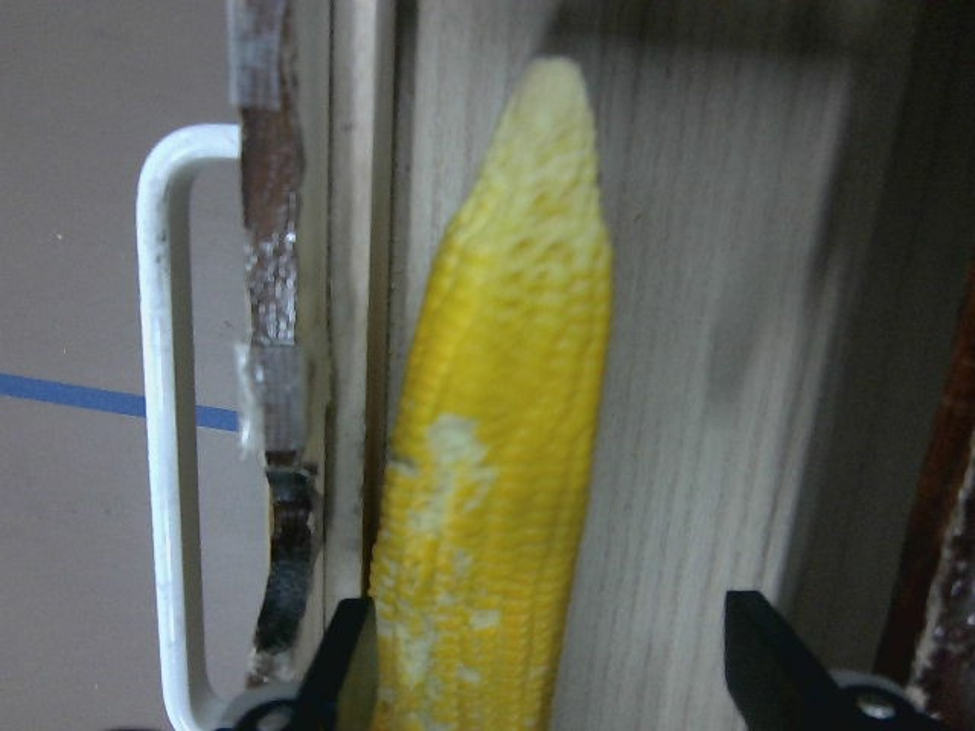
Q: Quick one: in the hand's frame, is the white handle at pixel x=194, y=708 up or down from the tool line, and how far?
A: down 0.046 meters
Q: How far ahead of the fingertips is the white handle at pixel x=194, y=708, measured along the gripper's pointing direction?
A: 0.038 meters
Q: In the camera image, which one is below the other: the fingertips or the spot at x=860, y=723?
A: the spot at x=860, y=723
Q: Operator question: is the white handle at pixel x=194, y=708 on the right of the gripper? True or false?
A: false
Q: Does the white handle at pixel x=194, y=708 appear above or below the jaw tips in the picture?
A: below
